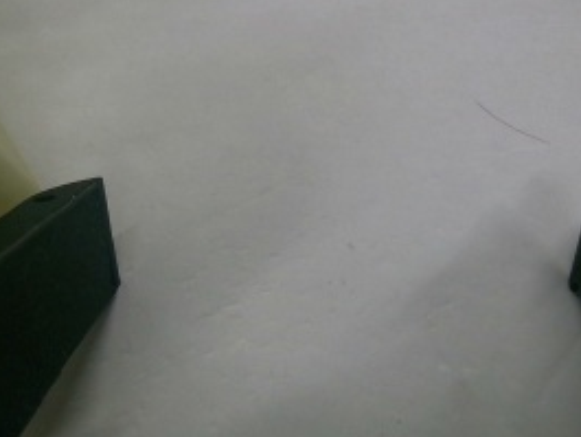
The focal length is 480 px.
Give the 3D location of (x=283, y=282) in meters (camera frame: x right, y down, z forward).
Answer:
(-0.001, 0.013, 0.097)

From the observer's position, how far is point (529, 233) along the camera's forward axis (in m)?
0.100

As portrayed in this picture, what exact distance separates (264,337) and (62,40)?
0.091 m

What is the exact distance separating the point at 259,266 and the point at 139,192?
32mm

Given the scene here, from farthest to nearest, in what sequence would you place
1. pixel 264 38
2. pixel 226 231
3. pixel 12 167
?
pixel 264 38
pixel 226 231
pixel 12 167

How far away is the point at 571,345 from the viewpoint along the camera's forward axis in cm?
9.0

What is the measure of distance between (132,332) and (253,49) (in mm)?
73

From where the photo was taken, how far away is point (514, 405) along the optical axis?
0.284 ft

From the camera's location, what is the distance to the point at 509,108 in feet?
0.370

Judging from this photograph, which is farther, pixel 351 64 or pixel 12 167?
pixel 351 64

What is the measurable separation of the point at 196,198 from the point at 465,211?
59 mm

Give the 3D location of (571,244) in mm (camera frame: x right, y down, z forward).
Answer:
(60, 6, 99)

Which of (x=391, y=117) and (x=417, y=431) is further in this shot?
(x=391, y=117)

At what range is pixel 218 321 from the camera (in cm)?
9.4

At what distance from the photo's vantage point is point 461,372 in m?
0.089

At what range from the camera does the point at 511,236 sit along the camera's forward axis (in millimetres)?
100

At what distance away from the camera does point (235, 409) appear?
8.8cm

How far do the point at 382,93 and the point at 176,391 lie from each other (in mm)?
80

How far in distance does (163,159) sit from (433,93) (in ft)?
0.217

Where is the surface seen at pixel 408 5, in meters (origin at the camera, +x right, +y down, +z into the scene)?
(0.032, -0.058, 0.126)

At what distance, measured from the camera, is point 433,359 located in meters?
0.090

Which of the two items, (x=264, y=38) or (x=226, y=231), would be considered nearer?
(x=226, y=231)

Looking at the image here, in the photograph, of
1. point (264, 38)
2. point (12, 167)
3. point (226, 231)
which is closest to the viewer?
point (12, 167)
